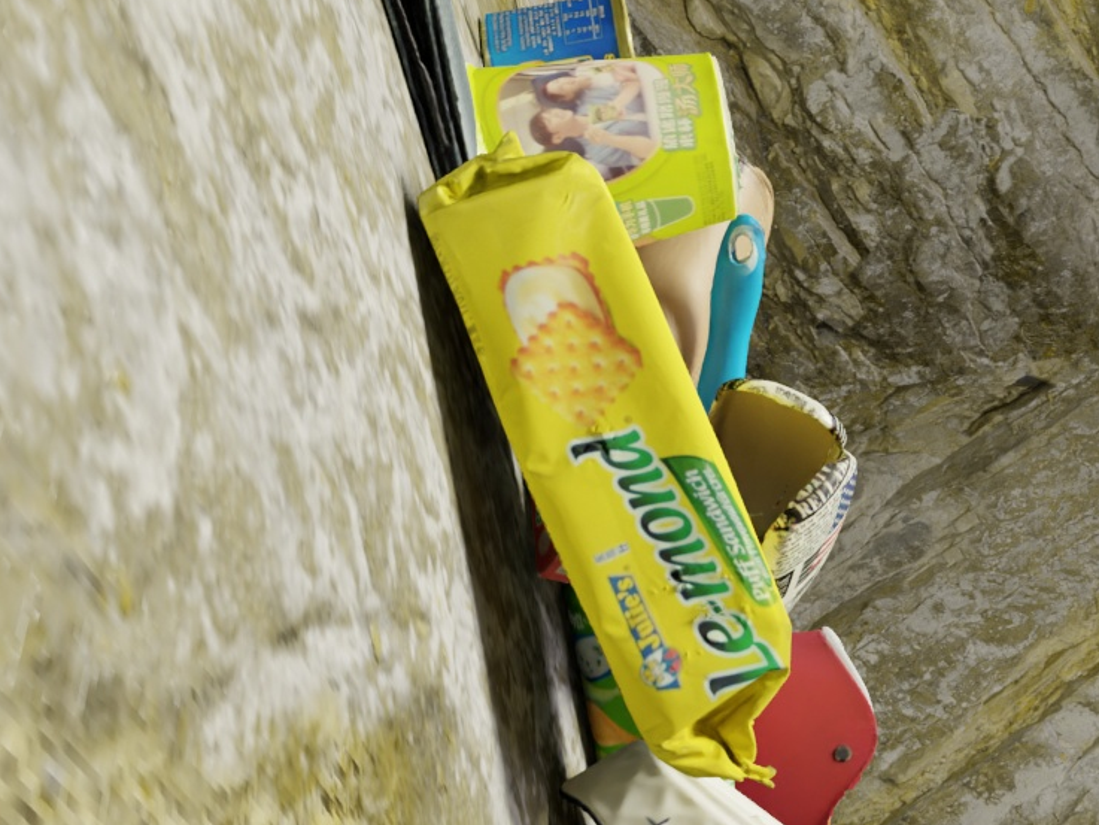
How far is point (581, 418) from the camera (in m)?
0.49
